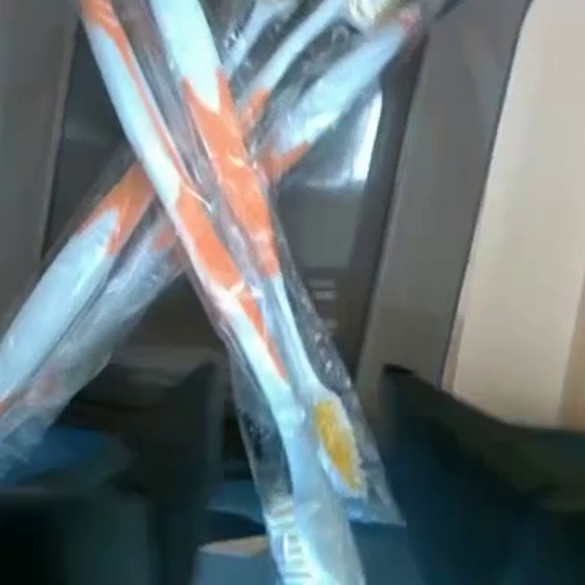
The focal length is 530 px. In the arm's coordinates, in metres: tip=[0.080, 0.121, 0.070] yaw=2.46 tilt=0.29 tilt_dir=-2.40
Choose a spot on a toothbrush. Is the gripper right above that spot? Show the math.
Toothbrush: at (255, 26)
Going straight down, the gripper lands at: (270, 329)
Offset right in the picture ≈ -0.007 m
Offset up in the picture ≈ 0.100 m
Picture right, in the arm's axes = (cos(yaw), sin(yaw)) = (cos(2.46), sin(2.46)) = (-0.777, 0.630)
Picture up, in the arm's axes = (-sin(yaw), cos(yaw)) = (-0.630, -0.777)
Move = offset right × picture right + offset up × picture up = -0.007 × (-0.777, 0.630) + 0.100 × (-0.630, -0.777) = (-0.058, -0.082) m
Target = tip + move = (0.080, 0.121) + (-0.058, -0.082) = (0.022, 0.039) m
Distance to move = √((-0.058)² + (-0.082)²) = 0.100 m
Lined up (within 0.02 m)? 0.100 ≥ 0.02, so no
